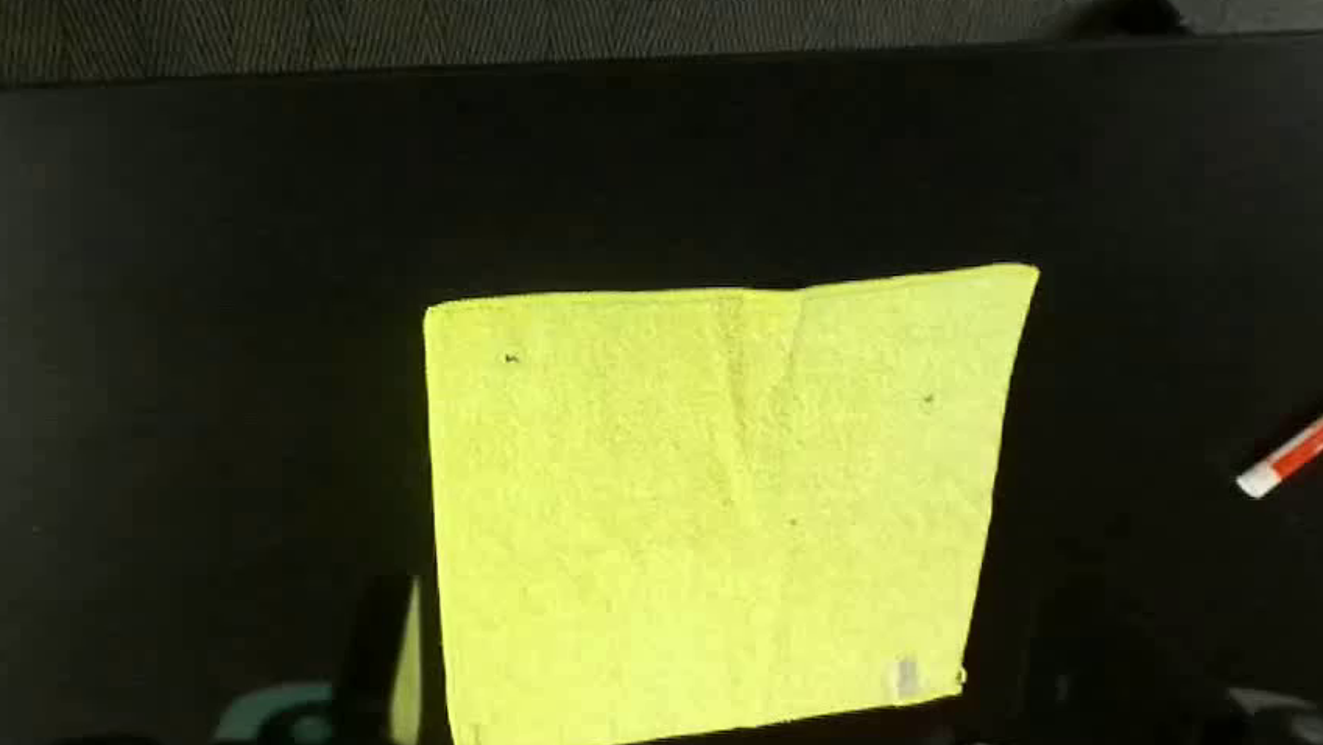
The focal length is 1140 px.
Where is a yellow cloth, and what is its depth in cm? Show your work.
Location: (709, 513)
Opposite edges: (435, 536), (992, 500)
Span in the image = √((992 - 435)² + (536 - 500)²) = 558 px
Real span ≈ 36.3 cm
Depth = focal length × real span / span in the image = 1140 × 36.3 / 558 = 74.2 cm
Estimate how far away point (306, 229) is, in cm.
56.8
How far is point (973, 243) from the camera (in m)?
0.650
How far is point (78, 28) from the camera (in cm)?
129.2
